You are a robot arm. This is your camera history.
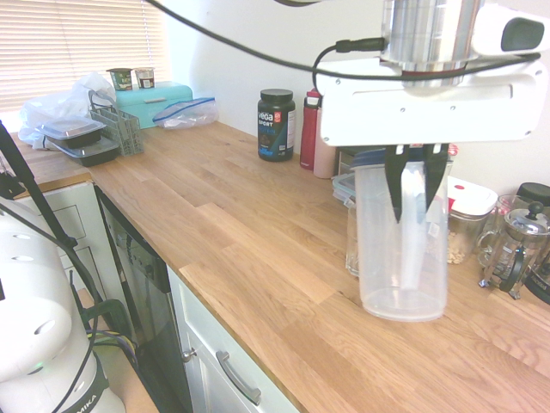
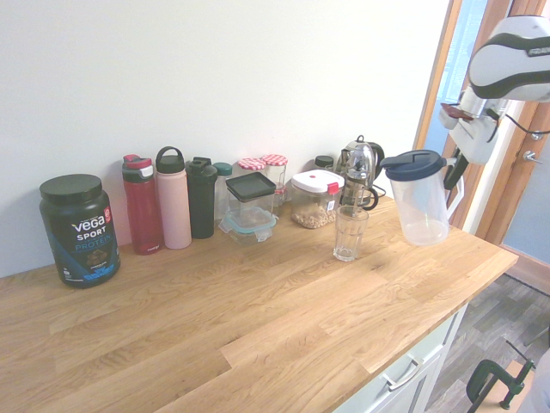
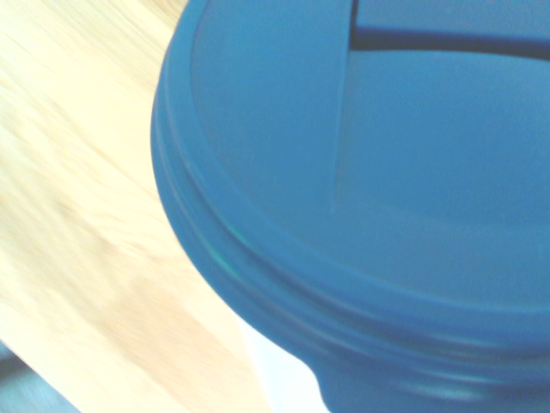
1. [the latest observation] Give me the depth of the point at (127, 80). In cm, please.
40.3 cm
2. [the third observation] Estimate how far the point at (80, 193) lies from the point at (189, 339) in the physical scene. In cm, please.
13.7 cm
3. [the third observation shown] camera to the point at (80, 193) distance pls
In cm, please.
39.5 cm
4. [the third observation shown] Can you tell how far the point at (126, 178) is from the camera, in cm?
39.7 cm
